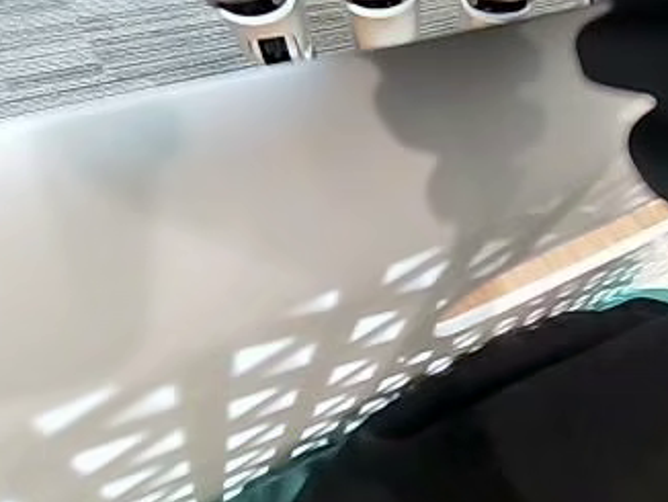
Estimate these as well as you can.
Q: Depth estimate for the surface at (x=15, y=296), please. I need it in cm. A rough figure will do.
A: That's 7 cm.
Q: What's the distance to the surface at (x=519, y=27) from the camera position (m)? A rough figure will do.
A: Estimated at 0.09 m.
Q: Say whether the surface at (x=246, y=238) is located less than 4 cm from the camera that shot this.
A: no
